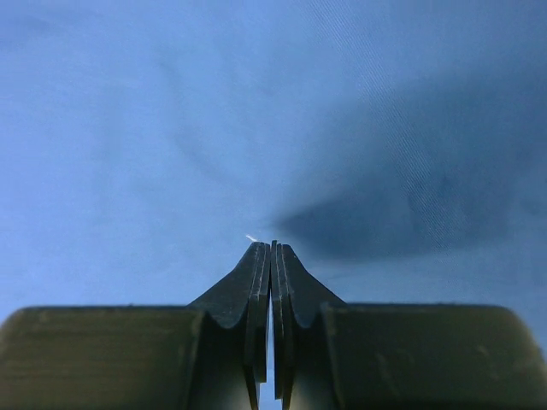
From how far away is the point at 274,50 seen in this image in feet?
0.390

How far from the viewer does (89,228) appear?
0.654 feet

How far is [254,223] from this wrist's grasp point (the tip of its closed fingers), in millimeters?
16

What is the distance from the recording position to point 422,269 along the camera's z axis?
147 mm

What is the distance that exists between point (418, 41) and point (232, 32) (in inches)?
2.49

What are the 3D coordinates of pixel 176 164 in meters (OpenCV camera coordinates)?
(-0.044, -0.018, 0.157)

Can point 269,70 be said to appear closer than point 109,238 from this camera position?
Yes

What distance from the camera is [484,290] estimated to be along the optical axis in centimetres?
14.4

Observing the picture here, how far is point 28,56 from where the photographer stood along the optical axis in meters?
0.151

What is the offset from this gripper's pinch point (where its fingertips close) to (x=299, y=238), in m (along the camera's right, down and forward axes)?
(0.016, -0.002, 0.009)

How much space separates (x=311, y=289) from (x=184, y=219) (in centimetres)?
10.2

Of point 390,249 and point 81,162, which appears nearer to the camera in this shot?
point 390,249

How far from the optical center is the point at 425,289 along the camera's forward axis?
0.153 metres

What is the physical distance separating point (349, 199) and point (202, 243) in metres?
0.081

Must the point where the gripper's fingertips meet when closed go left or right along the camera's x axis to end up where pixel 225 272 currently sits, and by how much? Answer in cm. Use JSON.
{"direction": "left", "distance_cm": 2.2}

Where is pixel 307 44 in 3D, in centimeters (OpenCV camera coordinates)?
(1.2, -5.5, 11.5)

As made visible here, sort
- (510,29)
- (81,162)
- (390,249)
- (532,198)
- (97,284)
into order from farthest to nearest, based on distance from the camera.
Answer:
(97,284) > (81,162) > (390,249) > (532,198) > (510,29)

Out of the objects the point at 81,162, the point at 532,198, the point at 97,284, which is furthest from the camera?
the point at 97,284

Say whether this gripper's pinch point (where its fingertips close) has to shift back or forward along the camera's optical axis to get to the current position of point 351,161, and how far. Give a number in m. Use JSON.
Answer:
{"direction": "back", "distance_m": 0.018}

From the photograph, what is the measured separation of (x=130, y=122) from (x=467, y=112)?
0.136 m

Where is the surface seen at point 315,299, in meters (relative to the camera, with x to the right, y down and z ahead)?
(0.011, 0.023, 0.082)

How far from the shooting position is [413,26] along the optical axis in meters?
0.103

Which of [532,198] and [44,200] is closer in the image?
[532,198]

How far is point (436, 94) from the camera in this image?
0.111 m

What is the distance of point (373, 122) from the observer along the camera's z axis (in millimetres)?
122

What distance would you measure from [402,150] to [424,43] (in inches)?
1.41

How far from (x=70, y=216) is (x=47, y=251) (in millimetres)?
48
